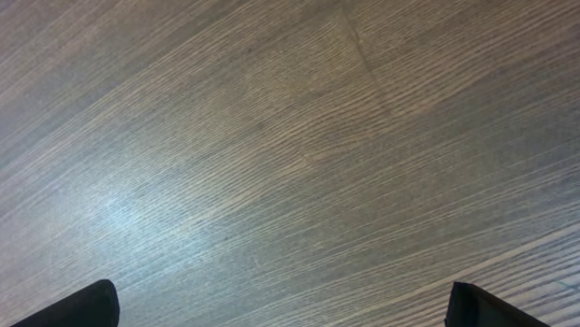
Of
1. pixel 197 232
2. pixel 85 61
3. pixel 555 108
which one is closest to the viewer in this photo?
pixel 555 108

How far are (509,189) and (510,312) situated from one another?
0.692 ft

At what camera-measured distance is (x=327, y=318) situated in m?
0.283

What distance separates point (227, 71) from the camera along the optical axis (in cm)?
29.7

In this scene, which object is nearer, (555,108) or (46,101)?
(555,108)

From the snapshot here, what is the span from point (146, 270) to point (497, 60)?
33.8 centimetres

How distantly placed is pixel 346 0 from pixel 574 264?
25.4 centimetres

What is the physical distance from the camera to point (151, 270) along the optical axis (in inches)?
12.50

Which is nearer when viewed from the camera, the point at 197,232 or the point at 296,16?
the point at 296,16

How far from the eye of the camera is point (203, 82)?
0.302 m

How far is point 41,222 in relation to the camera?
34.4cm

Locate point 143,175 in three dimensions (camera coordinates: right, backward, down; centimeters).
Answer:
(-13.4, -31.7, 1.1)

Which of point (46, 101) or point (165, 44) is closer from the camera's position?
point (165, 44)

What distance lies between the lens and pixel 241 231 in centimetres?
29.7

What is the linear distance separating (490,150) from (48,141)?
0.394 metres

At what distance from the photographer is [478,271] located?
0.257 metres

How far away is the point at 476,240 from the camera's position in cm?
25.7

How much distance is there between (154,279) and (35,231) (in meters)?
0.140

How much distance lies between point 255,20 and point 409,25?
0.123m

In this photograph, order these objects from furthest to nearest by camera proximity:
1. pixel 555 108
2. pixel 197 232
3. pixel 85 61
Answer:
pixel 85 61 > pixel 197 232 > pixel 555 108

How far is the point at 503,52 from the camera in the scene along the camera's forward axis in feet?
0.822

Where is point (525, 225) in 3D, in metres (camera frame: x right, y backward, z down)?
(0.170, -0.249, 0.045)

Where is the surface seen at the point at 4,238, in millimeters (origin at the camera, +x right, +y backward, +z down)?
(-297, -355, 78)
